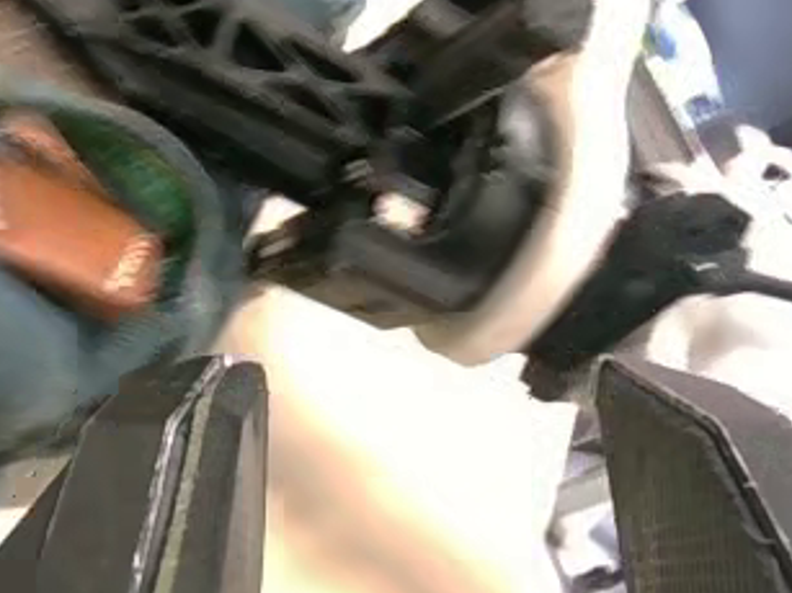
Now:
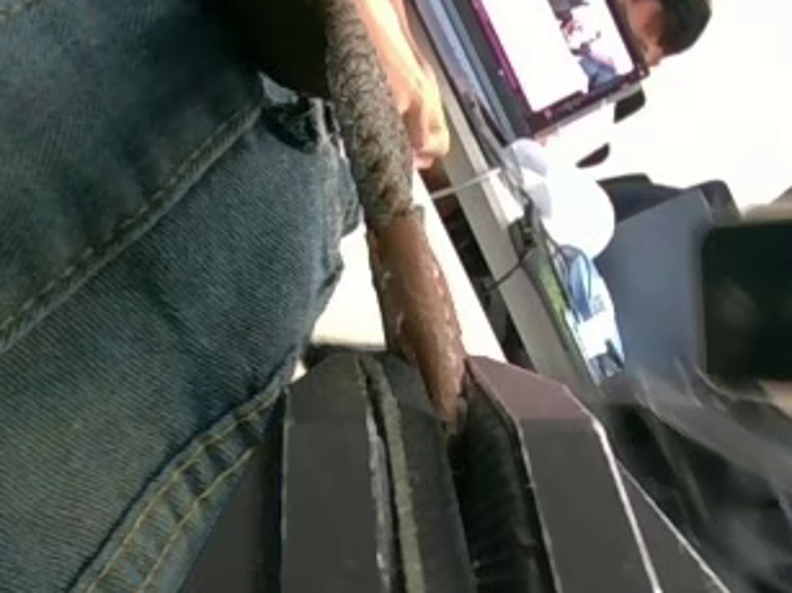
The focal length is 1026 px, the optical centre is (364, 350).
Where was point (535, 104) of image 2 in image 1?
out of view
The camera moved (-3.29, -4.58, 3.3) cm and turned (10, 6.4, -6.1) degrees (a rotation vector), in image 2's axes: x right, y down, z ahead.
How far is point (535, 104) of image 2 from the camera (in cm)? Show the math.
In image 1: out of view, so can't triangulate
Estimated depth ~ 134.8 cm
